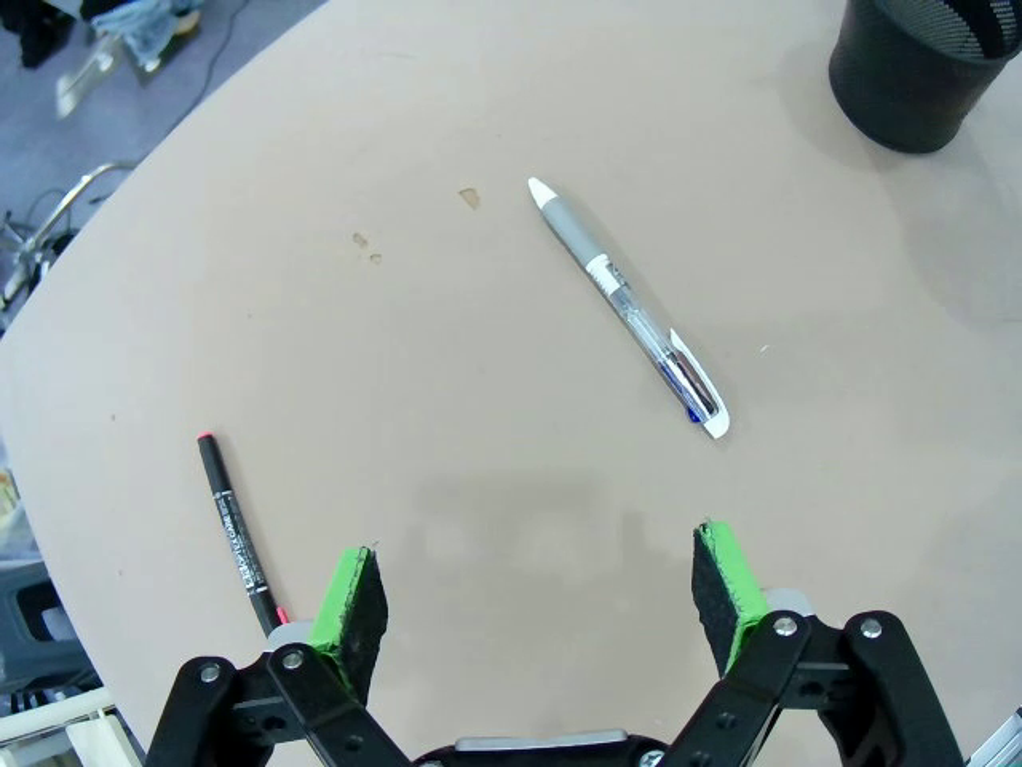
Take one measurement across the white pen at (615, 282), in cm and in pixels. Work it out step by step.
True span ~ 14.0 cm
Opposite edges: (539, 179), (725, 432)
Span in the image = sqrt((725 - 539)**2 + (432 - 179)**2) = 314 px
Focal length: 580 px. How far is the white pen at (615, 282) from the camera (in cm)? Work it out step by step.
Depth = focal length * true span / span in the image = 580 * 14.0 / 314 = 25.9 cm
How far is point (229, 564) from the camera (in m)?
0.269
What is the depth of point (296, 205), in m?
0.284
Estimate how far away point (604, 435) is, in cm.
24.5
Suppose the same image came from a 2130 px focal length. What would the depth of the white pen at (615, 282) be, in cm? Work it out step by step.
Depth = focal length * true span / span in the image = 2130 * 14.0 / 314 = 95.0 cm
